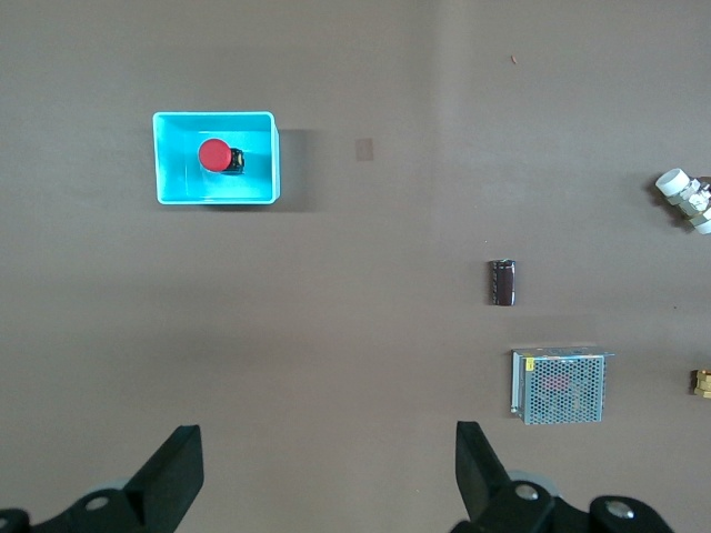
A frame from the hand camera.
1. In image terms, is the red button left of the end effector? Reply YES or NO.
YES
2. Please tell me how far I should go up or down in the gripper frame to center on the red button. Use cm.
up by 16.9 cm
